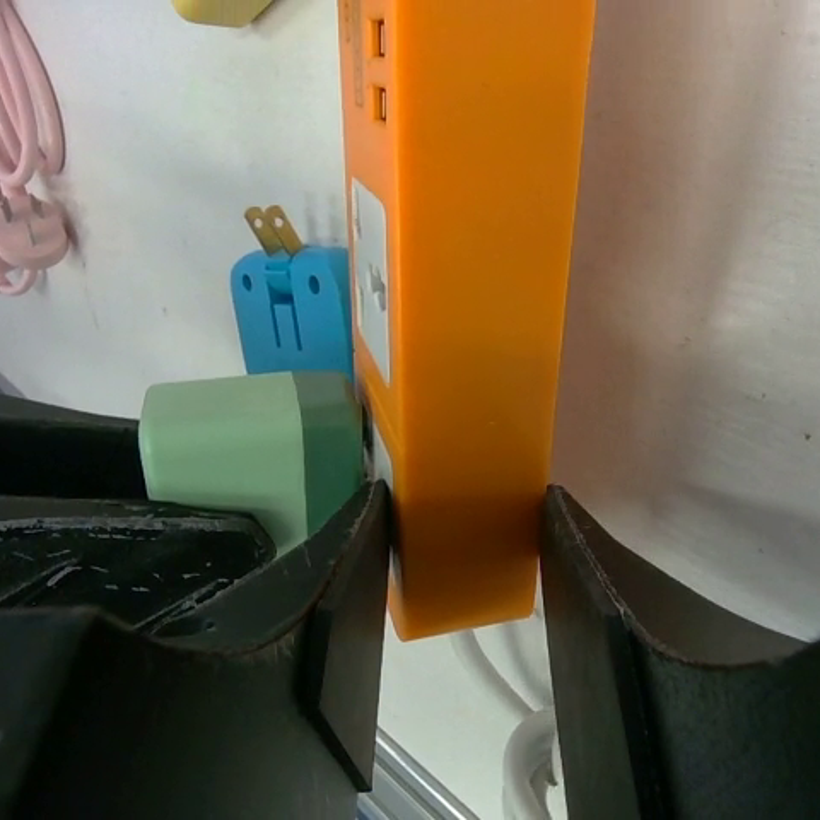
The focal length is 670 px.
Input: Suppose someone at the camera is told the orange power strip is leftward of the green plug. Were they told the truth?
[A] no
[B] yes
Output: A
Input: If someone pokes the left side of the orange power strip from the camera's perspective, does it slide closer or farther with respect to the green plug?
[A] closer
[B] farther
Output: B
